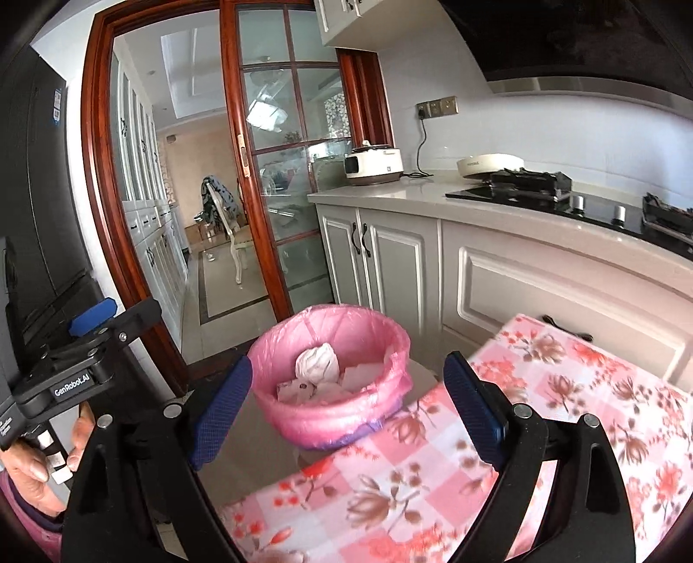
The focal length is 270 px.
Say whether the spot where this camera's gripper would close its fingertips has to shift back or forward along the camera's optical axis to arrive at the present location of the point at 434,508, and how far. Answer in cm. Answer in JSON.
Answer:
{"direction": "forward", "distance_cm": 7.3}

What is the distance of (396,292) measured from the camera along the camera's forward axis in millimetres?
930

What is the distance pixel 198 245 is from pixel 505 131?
17.288 ft

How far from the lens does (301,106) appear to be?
1193 millimetres

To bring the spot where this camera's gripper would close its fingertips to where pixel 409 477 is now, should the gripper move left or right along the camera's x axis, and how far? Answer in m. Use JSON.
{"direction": "right", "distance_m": 0.070}

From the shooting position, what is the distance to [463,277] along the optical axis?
2.072 ft

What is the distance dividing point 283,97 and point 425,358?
141.7cm

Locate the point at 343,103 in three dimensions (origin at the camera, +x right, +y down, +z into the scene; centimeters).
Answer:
(-3.0, -106.6, 130.0)

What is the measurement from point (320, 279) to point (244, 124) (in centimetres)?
98.3

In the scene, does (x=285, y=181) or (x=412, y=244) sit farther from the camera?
(x=285, y=181)

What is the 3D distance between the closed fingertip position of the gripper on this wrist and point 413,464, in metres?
0.233

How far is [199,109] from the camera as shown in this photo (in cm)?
325.1

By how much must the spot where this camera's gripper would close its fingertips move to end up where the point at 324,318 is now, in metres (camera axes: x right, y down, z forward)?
(-0.046, 0.021, 0.353)

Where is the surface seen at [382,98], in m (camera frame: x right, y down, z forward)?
(0.195, -1.080, 1.259)

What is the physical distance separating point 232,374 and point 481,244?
0.579 meters

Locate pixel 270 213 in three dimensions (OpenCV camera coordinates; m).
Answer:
(-0.409, -0.378, 1.317)

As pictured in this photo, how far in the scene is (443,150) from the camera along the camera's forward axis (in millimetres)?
1123

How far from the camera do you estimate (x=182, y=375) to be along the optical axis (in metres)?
1.249

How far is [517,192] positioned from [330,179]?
3.571 feet

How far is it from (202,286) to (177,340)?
1.267 m

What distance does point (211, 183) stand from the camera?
2191 mm

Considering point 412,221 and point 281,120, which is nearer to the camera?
point 412,221

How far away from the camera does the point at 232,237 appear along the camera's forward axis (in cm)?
235.4

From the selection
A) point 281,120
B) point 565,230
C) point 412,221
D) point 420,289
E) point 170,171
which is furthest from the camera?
point 170,171

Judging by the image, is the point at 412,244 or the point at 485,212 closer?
the point at 485,212

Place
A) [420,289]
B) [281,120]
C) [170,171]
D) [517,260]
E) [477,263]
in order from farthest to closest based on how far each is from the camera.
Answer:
[170,171], [281,120], [420,289], [477,263], [517,260]

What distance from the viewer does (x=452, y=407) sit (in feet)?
1.067
